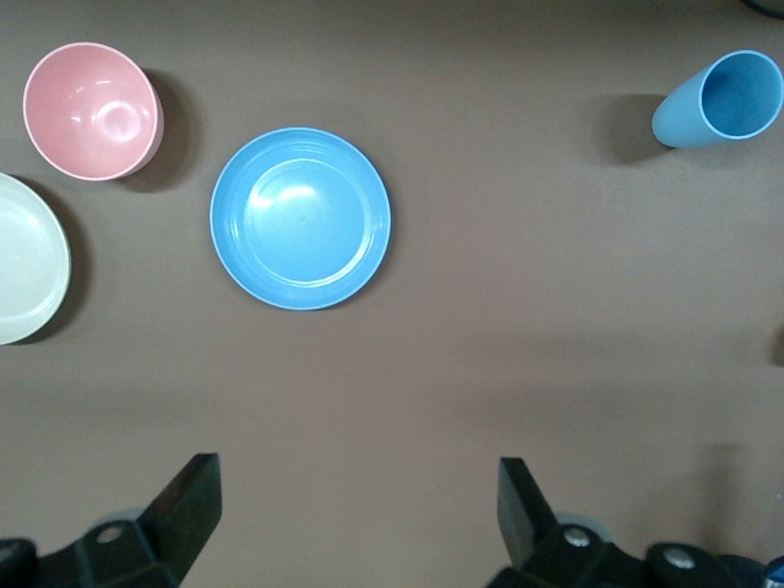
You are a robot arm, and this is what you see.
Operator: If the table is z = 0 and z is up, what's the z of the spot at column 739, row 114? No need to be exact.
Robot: Its height is 5 centimeters.
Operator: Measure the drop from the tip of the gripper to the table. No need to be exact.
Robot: I'd estimate 40 centimeters.
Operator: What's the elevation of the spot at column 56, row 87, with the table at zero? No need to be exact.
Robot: Its height is 4 centimeters.
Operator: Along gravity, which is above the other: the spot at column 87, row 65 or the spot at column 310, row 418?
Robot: The spot at column 87, row 65 is higher.
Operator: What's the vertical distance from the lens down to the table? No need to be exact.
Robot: It's 55 centimeters up.
